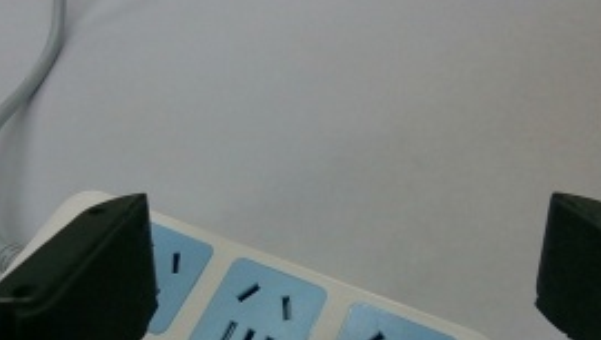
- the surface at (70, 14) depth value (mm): 322
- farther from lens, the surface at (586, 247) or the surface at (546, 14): surface at (546, 14)
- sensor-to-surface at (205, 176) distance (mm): 228
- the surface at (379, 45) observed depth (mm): 275
